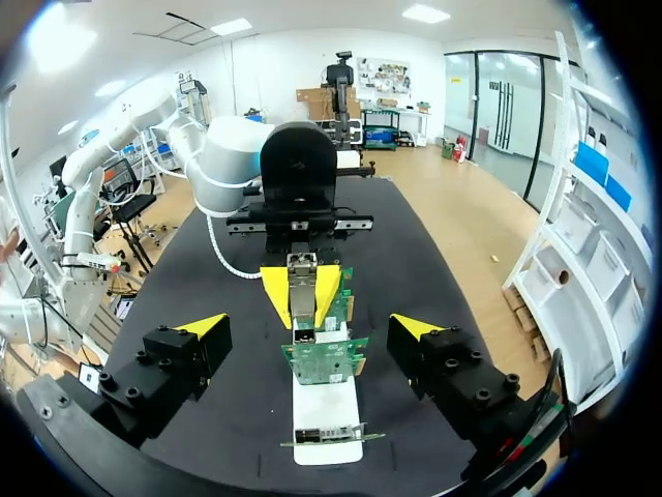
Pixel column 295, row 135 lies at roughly 15 cm from the camera.
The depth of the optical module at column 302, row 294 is 15 cm.
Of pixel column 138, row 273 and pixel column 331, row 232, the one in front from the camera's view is pixel column 331, row 232.
